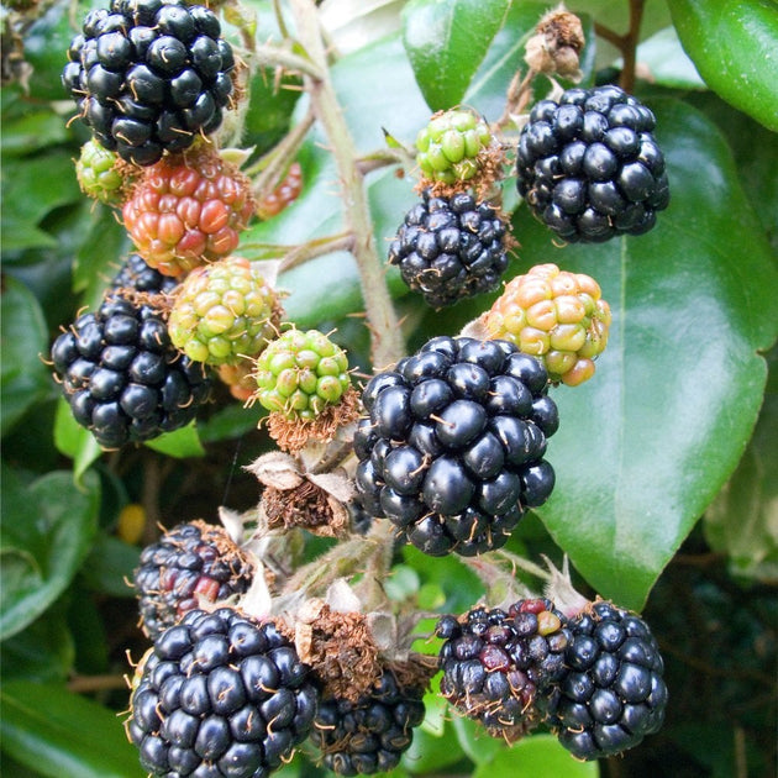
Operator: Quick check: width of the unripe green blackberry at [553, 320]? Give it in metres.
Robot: About 0.012 metres.
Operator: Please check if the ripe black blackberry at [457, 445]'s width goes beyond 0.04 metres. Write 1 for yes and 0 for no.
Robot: 0
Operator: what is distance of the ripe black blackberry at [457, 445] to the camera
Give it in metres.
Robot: It's roughly 0.128 metres from the lens.
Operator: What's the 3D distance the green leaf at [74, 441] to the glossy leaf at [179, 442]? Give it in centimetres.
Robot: roughly 1.9 centimetres
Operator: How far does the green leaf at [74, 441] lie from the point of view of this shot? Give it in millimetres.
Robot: Approximately 199 millimetres.
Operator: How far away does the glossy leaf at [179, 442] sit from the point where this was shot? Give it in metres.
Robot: Close to 0.190 metres.
